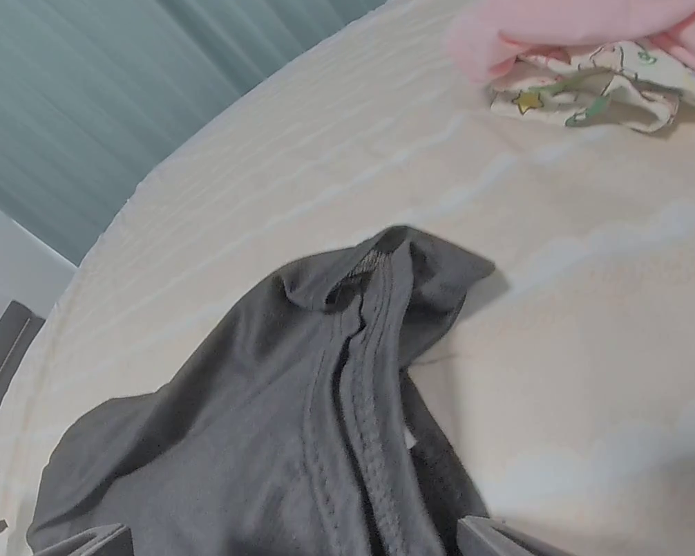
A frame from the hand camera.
What's farther from the viewpoint: the surface at (44, 106) or the surface at (438, 266)?
The surface at (44, 106)
What's farther from the viewpoint: the surface at (30, 202) or the surface at (106, 542)?
The surface at (30, 202)
What's farther from the viewpoint: the surface at (188, 447) or the surface at (165, 207)?
The surface at (165, 207)
Give the 3D distance separating the surface at (106, 542) and the surface at (165, 207). A rough figure will do.
Approx. 704 mm
I want to know how far the surface at (119, 87) is from the camera. A rough figure will do.
Approx. 1342 mm
